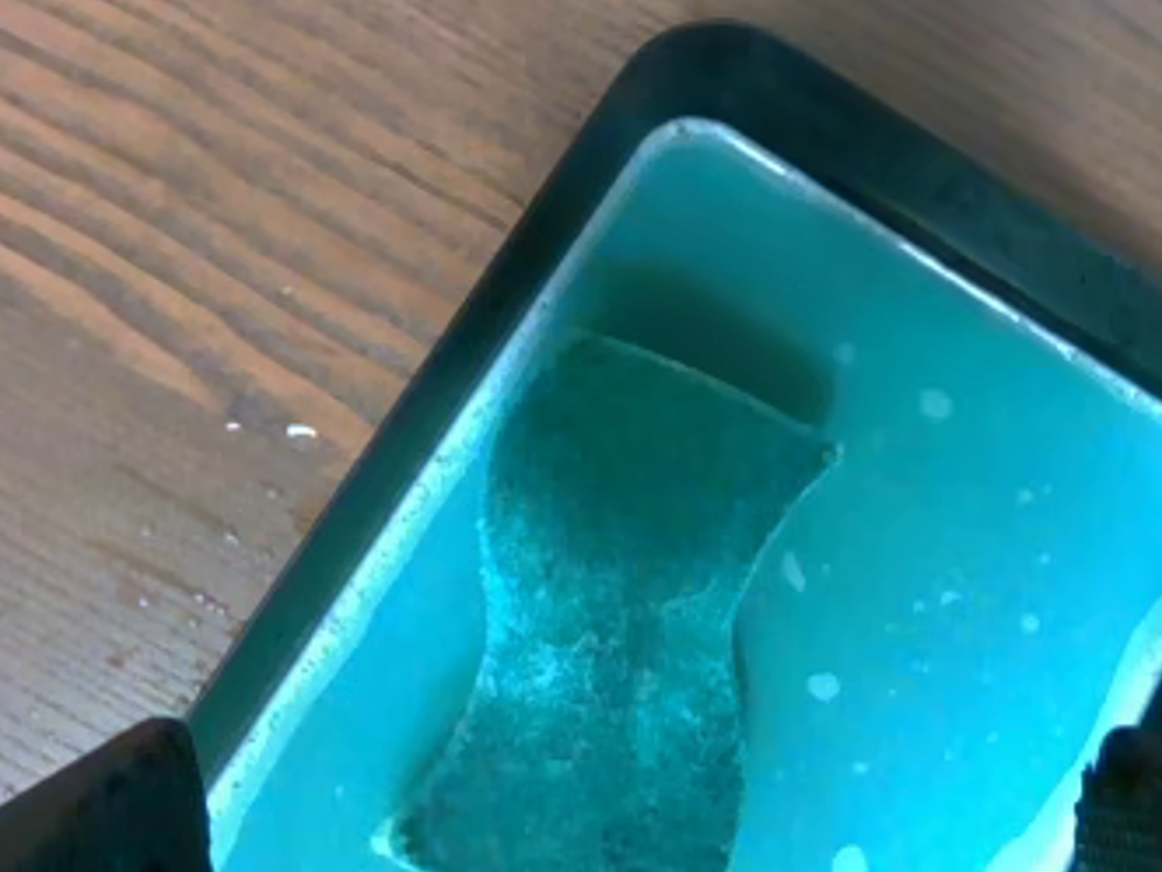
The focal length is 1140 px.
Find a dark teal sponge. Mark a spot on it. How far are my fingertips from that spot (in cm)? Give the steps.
Where the fingertips would meet: at (636, 787), depth ≈ 9.5 cm
Dark teal sponge: at (610, 625), depth ≈ 22.7 cm
Forward = object depth − fingertip depth = 22.7 − 9.5 = 13.2 cm
Right of the fingertips ≈ -0.7 cm
Down from the fingertips ≈ 1.4 cm
Distance = √(forward² + right² + down²) = √(13.2² + (-0.7)² + 1.4²) = 13.3 cm
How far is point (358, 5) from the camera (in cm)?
27.9
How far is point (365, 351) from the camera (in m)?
0.264
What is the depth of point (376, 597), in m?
0.250
